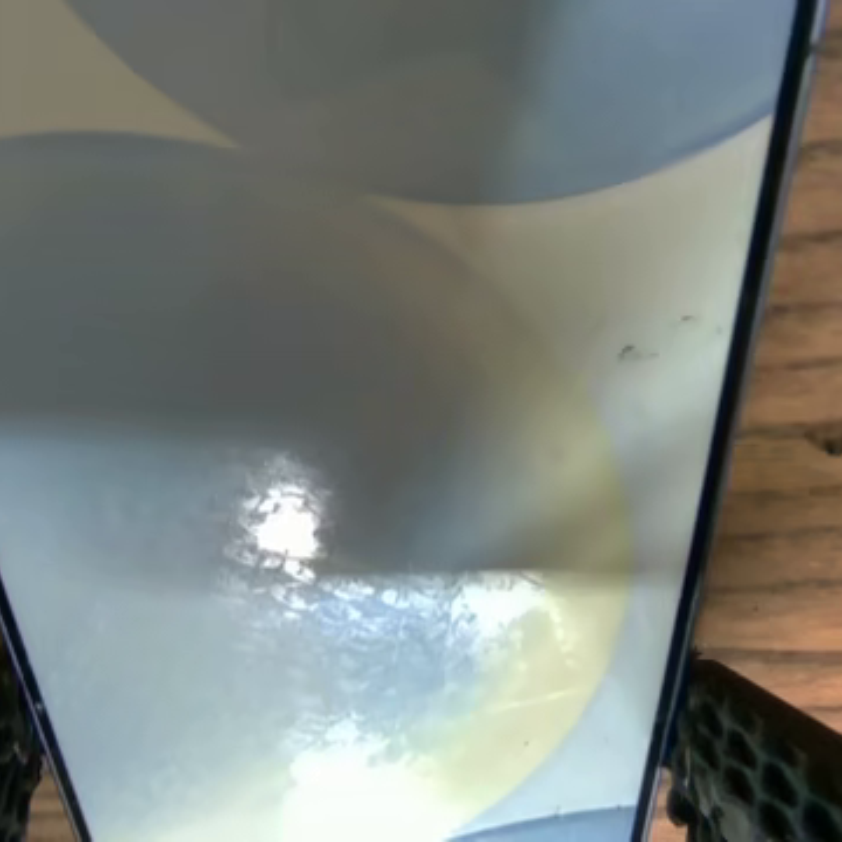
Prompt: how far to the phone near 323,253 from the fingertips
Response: 5.6 centimeters

